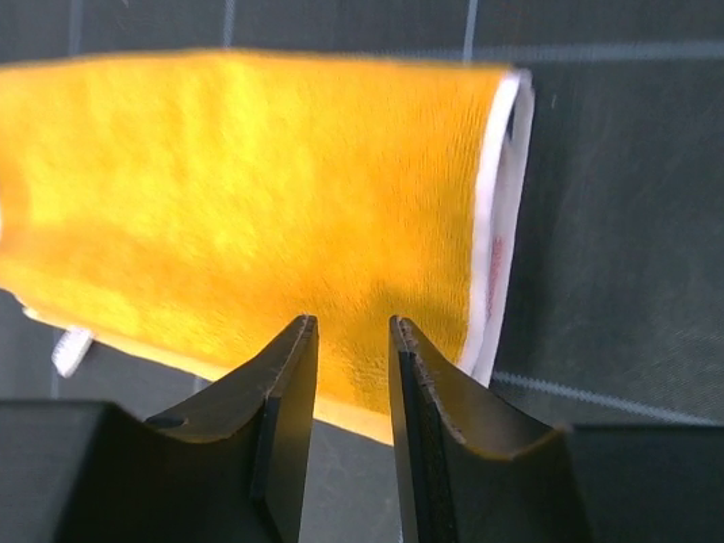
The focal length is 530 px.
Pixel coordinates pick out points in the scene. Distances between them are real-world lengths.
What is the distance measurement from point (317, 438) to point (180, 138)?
5.13 inches

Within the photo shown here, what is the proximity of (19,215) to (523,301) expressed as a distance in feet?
0.77

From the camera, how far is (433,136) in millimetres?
156

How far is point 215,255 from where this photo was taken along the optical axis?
200mm

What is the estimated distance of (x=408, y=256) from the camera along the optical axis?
0.17m

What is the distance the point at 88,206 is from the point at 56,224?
0.90 inches

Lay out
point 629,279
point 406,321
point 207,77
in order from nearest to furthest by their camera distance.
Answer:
point 406,321 < point 629,279 < point 207,77

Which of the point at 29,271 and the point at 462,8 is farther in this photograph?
the point at 29,271

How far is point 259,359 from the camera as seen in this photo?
0.11 meters

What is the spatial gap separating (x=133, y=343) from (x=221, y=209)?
0.07m

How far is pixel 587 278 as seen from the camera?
6.62 inches

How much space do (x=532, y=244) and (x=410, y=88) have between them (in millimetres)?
64

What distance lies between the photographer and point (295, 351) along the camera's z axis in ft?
0.37

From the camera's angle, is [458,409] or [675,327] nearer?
[458,409]

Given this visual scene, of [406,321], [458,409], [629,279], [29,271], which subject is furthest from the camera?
[29,271]

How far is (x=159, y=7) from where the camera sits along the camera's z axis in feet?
0.81

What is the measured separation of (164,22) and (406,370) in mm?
218

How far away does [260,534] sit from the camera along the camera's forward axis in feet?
0.23

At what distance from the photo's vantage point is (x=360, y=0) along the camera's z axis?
20.0 cm

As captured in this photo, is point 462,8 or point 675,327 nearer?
point 675,327

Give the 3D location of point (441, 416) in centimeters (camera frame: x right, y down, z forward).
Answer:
(1.2, 2.2, 8.0)

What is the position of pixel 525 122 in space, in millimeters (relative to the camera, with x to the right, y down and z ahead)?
(52, -47, 168)

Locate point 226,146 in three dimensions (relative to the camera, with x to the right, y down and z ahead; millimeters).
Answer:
(-49, -45, 192)
